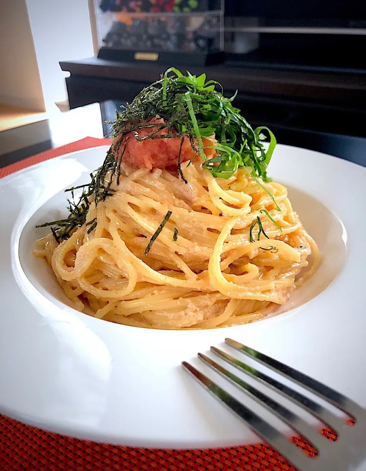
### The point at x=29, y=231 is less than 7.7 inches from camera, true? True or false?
false

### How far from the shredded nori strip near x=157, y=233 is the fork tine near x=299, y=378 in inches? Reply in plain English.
The segment joining the fork tine near x=299, y=378 and the shredded nori strip near x=157, y=233 has a length of 3.5 inches.

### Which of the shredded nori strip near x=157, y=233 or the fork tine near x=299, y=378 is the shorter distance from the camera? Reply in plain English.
Between the fork tine near x=299, y=378 and the shredded nori strip near x=157, y=233, the nearer to the camera turns out to be the fork tine.

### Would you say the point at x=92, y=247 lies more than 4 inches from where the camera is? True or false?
true

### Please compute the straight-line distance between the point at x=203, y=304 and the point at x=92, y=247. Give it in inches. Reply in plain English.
A string stretched from the point at x=203, y=304 to the point at x=92, y=247 would measure 2.0 inches.

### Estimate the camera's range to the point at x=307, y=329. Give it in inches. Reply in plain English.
The distance between the camera and the point at x=307, y=329 comes out to 7.7 inches.

